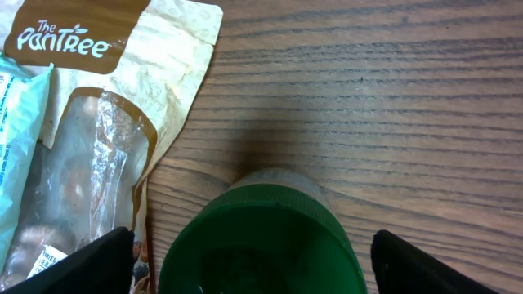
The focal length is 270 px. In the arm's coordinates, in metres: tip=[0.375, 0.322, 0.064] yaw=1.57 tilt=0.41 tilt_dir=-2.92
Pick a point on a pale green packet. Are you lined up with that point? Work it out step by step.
Pale green packet: at (24, 89)
Going straight down, the gripper lands at: (258, 243)
Offset right in the image ≈ -0.122 m
Offset up in the image ≈ 0.061 m
Image right, in the arm's axes = (cos(yaw), sin(yaw)) = (cos(1.57), sin(1.57)) = (0.001, 1.000)
Image up, in the arm's axes = (-sin(yaw), cos(yaw)) = (-1.000, 0.001)
Move = offset right × image right + offset up × image up = -0.122 × (0.001, 1.000) + 0.061 × (-1.000, 0.001) = (-0.061, -0.122) m
New position = tip + move = (0.375, 0.322) + (-0.061, -0.122) = (0.314, 0.200) m
Length of the move = √((-0.061)² + (-0.122)²) = 0.136 m
Lined up (within 0.02 m)? 0.136 ≥ 0.02, so no
